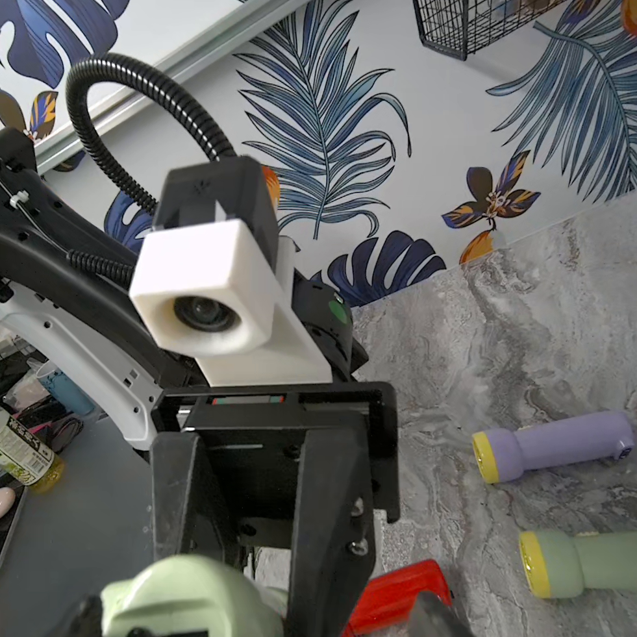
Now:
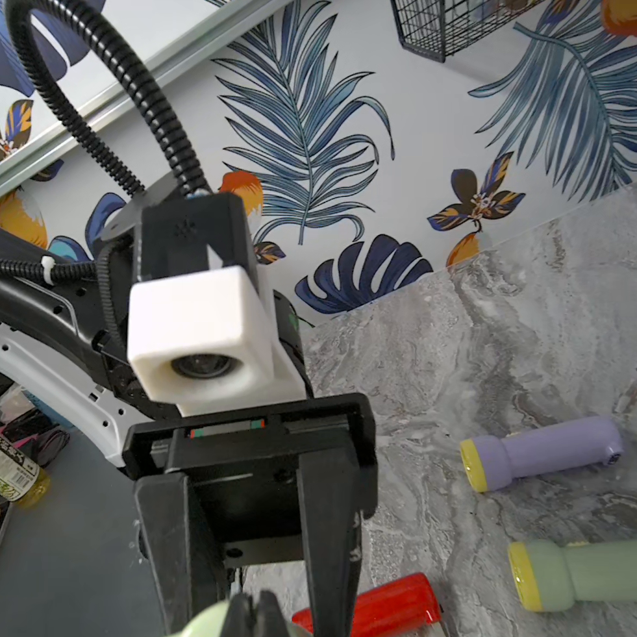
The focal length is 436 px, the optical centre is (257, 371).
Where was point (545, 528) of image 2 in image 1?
[555, 519]
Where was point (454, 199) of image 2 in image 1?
[469, 196]
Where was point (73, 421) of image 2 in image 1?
[101, 404]
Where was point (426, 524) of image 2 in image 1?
[437, 514]
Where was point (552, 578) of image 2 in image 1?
[562, 566]
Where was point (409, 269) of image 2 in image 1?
[422, 266]
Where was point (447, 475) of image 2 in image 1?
[458, 467]
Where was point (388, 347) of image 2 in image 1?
[401, 341]
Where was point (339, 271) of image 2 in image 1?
[353, 266]
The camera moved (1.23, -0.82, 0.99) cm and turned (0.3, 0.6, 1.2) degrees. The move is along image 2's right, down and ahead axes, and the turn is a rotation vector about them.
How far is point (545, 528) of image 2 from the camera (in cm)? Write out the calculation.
In image 1: (555, 519)
Lens distortion: small, but non-square pixels can throw off triangulation
Depth ~ 36.9 cm
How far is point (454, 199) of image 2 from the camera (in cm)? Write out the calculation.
In image 1: (469, 196)
Lens distortion: small, but non-square pixels can throw off triangulation
Depth ~ 65.1 cm
